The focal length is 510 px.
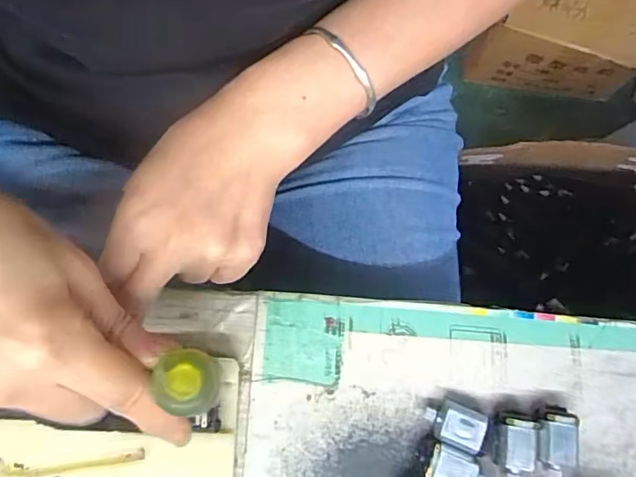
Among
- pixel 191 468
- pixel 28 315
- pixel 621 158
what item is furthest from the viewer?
pixel 621 158

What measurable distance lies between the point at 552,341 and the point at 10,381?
0.840 feet

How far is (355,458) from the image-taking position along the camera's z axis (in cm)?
25.7

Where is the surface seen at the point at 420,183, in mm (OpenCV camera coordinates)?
(70, -38, 355)

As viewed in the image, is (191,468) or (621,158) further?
(621,158)

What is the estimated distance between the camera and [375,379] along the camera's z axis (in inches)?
10.53

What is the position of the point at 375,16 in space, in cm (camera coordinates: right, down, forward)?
(2.7, -10.7, 24.5)

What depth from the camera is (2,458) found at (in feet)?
0.734

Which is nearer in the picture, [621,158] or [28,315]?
[28,315]

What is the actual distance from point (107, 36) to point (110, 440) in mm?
183

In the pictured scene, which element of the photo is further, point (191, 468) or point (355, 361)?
point (355, 361)

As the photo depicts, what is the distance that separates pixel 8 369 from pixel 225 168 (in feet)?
0.399

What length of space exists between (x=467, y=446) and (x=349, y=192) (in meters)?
0.170

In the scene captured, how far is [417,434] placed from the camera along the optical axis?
262 mm

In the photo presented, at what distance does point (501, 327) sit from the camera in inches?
10.93

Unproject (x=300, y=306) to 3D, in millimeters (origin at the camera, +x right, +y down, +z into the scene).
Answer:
(-10, 36, 271)

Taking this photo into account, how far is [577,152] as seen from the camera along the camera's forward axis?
2.057 feet

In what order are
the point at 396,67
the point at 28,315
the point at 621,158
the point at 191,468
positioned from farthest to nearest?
1. the point at 621,158
2. the point at 396,67
3. the point at 191,468
4. the point at 28,315

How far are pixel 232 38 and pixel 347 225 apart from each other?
0.145 meters

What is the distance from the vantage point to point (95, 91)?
0.263 m

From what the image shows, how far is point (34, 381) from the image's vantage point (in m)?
0.159

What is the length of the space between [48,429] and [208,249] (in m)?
0.111

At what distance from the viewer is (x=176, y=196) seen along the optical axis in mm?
220
